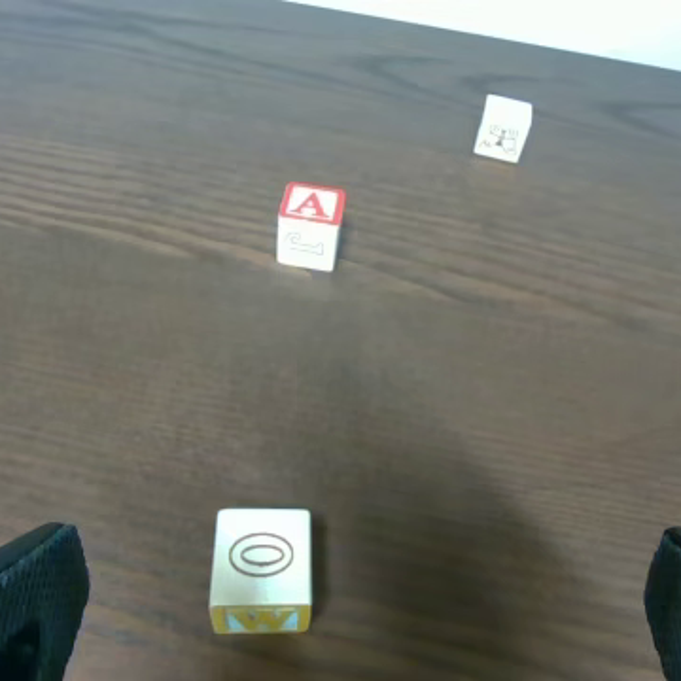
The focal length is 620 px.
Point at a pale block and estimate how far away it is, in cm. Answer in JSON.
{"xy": [506, 122], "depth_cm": 39.1}
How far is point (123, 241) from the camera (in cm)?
31.3
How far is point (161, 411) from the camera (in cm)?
25.0
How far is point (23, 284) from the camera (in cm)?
28.5
